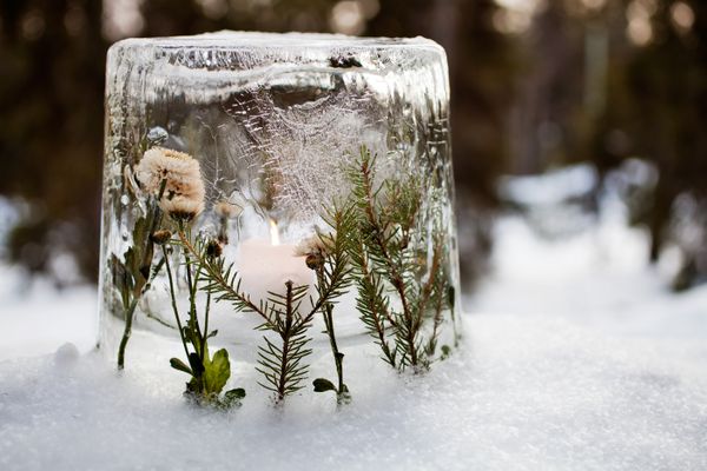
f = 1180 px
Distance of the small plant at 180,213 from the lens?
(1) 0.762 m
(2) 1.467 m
1

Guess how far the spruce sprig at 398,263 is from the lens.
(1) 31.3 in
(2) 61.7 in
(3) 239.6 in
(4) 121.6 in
1

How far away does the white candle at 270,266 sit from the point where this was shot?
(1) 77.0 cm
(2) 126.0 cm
1

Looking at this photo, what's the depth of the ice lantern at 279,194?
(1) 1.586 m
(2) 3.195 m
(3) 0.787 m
3

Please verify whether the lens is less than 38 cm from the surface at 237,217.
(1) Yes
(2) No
2

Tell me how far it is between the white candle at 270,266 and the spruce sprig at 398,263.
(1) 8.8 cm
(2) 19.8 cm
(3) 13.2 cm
1

